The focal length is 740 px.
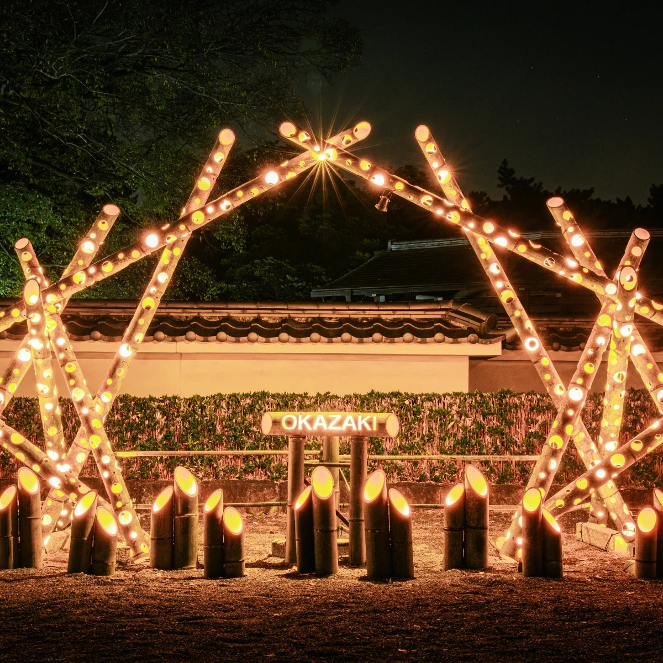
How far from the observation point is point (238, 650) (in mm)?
4121

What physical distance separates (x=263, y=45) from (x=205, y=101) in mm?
1689

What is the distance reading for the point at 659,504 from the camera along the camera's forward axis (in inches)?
229

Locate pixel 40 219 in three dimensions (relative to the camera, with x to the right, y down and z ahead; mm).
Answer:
(-5702, -2200, 14445)

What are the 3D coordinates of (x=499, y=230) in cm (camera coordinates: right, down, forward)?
(145, -87, 636)

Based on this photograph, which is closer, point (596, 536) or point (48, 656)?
point (48, 656)

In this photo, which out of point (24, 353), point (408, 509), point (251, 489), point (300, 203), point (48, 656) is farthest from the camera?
point (300, 203)

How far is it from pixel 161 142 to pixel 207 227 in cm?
257

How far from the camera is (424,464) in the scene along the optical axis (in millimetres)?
10438

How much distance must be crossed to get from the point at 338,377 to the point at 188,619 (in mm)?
7514

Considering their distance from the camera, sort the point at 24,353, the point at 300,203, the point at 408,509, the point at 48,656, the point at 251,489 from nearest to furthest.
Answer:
1. the point at 48,656
2. the point at 408,509
3. the point at 24,353
4. the point at 251,489
5. the point at 300,203

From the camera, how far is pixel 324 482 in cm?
582

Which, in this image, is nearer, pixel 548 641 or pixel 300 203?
pixel 548 641

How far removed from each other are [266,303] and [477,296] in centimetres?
1102

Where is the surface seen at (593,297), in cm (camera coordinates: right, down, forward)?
(747, -97, 2103)

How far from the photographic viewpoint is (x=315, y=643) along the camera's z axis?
4.21 m

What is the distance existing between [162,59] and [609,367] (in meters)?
11.0

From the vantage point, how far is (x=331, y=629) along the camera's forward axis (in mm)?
4469

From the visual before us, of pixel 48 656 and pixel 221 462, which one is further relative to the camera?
pixel 221 462

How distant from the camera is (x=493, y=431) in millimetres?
10625

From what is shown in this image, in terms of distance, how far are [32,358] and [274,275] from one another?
22044 mm

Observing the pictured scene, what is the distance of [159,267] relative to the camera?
683 centimetres

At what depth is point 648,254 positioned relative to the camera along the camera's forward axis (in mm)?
23656
